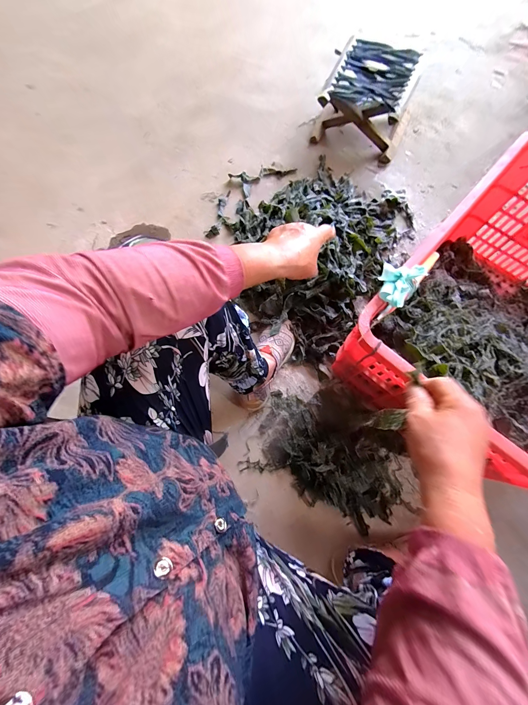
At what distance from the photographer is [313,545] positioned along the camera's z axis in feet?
1.887

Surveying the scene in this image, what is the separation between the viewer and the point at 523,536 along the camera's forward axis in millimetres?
566

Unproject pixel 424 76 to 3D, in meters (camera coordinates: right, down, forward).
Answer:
(0.532, -0.915, 0.903)

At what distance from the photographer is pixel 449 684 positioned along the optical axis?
14.9 centimetres

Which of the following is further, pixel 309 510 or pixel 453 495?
pixel 309 510

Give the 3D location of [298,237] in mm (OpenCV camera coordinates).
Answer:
(43, -144, 341)

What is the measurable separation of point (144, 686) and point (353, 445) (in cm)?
51.1

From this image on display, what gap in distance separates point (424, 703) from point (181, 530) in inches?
7.34

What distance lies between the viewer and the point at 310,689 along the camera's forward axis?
1.326 ft

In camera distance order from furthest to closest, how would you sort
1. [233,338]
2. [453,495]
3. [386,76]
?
1. [386,76]
2. [233,338]
3. [453,495]

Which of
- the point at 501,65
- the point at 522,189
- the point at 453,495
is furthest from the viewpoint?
the point at 501,65

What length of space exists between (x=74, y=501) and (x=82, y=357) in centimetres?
10.0

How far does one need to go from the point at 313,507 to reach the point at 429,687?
47.1 cm

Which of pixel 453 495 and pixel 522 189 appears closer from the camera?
pixel 453 495

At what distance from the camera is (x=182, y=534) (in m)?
0.237

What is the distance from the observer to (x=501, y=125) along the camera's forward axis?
853 millimetres

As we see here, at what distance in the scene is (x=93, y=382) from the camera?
0.331m

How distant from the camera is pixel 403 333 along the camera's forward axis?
48.3 centimetres

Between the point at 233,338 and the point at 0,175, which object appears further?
the point at 0,175

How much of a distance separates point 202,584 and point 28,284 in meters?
0.255

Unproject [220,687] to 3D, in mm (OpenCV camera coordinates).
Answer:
(-28, 219, 178)

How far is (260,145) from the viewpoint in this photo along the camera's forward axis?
34.11 inches

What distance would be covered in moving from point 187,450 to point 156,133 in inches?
44.84
